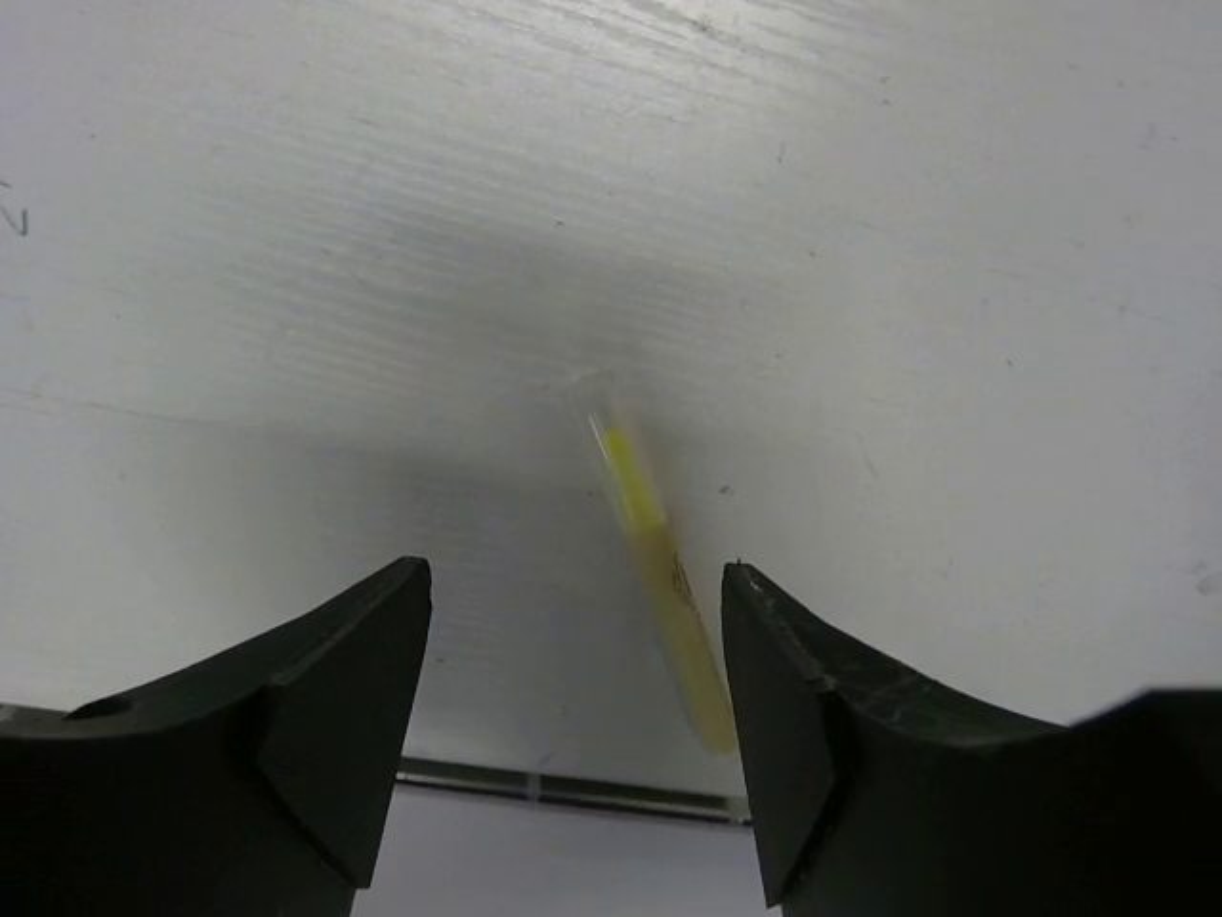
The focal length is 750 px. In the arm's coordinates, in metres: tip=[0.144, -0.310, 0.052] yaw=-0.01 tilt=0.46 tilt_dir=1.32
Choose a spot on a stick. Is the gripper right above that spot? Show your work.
Stick: at (659, 564)
Going straight down, the gripper lands at: (557, 467)
Offset right in the picture ≈ 0.025 m
Offset up in the picture ≈ -0.027 m
Picture right, in the arm's axes = (cos(yaw), sin(yaw)) = (cos(-0.01), sin(-0.01)) = (1.000, -0.010)
Picture up, in the arm's axes = (-sin(yaw), cos(yaw)) = (0.010, 1.000)
Move = offset right · picture right + offset up · picture up = 0.025 · (1.000, -0.010) + (-0.027) · (0.010, 1.000) = (0.025, -0.027) m
Target = tip + move = (0.144, -0.310) + (0.025, -0.027) = (0.169, -0.337) m
Distance to move = √(0.025² + (-0.027)²) = 0.037 m
Lined up (within 0.02 m)? 0.037 ≥ 0.02, so no
